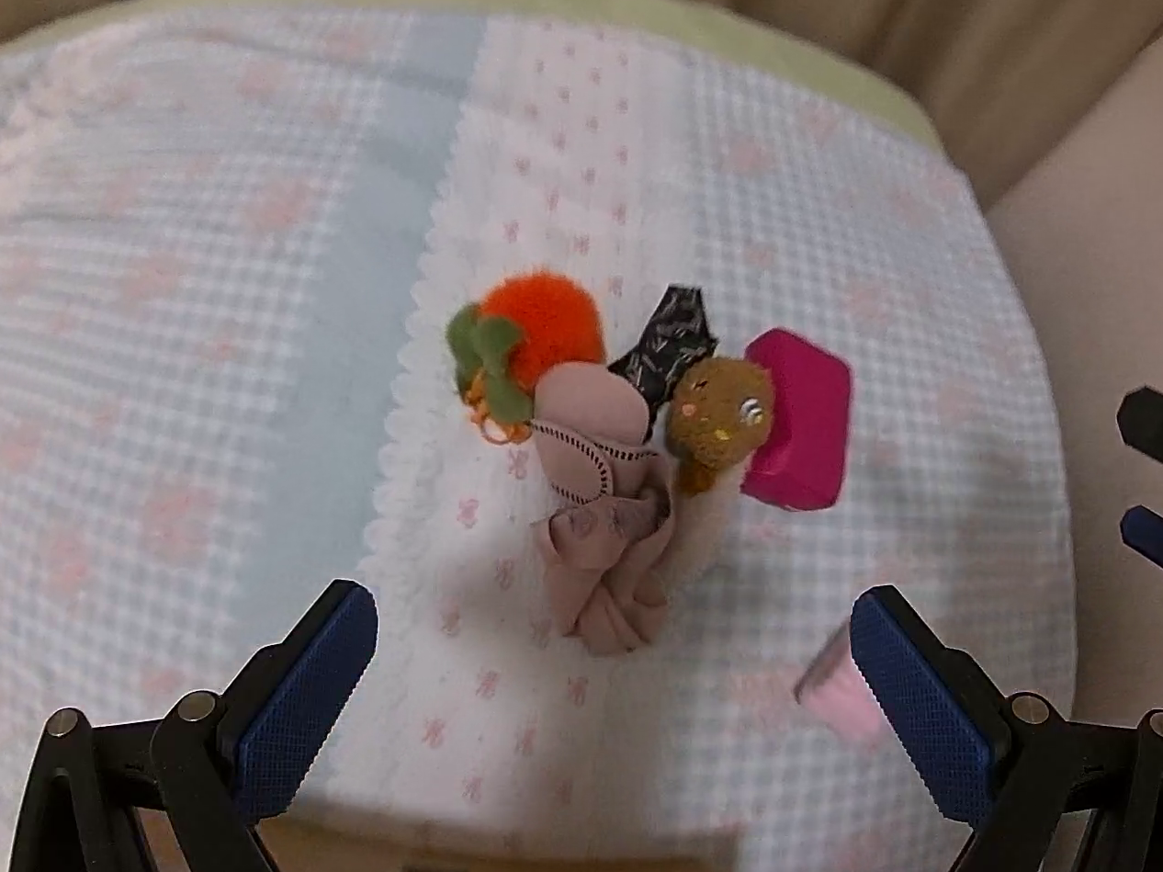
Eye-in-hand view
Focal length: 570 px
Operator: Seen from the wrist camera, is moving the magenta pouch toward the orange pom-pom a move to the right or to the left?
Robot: left
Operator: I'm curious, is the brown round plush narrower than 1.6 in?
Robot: No
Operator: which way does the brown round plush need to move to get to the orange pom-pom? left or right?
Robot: left
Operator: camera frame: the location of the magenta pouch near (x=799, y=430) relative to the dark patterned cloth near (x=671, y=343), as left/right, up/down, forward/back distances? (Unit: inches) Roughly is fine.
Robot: right 3, down 2, back 0
